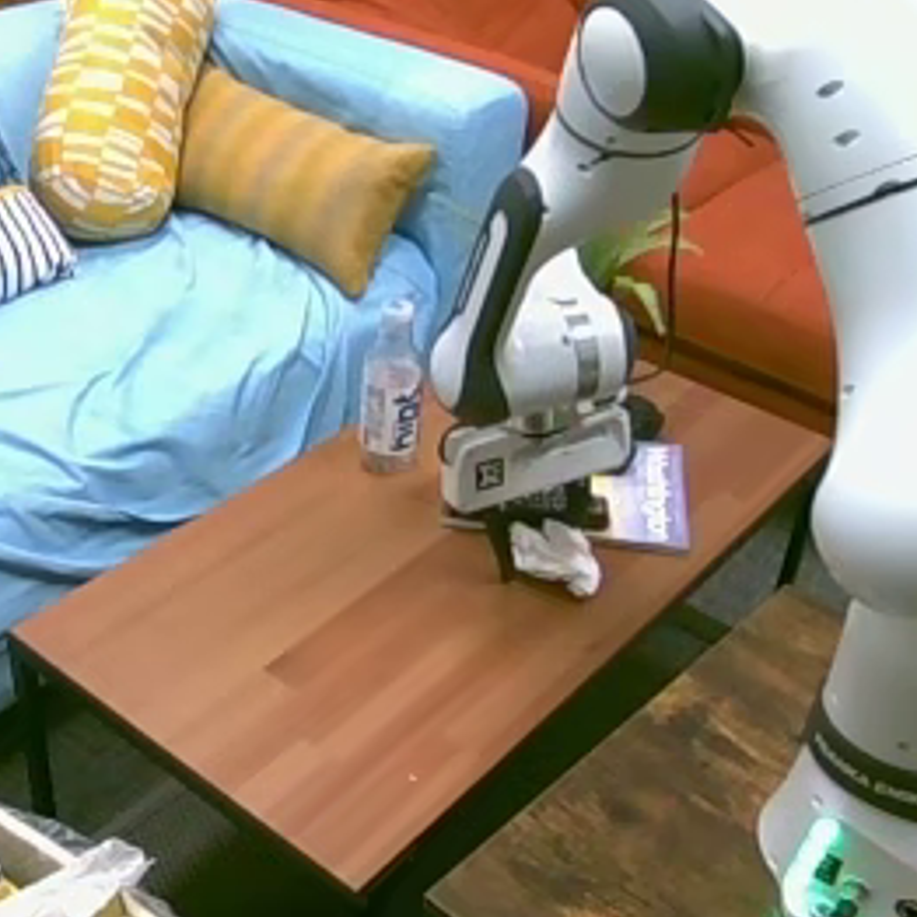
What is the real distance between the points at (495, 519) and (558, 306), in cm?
25.3
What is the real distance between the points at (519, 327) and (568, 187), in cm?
13.2
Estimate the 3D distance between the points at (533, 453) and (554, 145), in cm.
38.0
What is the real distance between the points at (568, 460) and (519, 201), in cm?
37.4
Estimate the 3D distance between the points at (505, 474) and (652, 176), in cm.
39.9
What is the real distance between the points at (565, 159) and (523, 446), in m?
0.37
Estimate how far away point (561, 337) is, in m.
1.19
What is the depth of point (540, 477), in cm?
136.6
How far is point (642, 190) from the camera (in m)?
1.03
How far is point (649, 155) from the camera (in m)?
1.00
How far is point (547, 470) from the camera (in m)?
1.37
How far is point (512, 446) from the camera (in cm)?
133.9
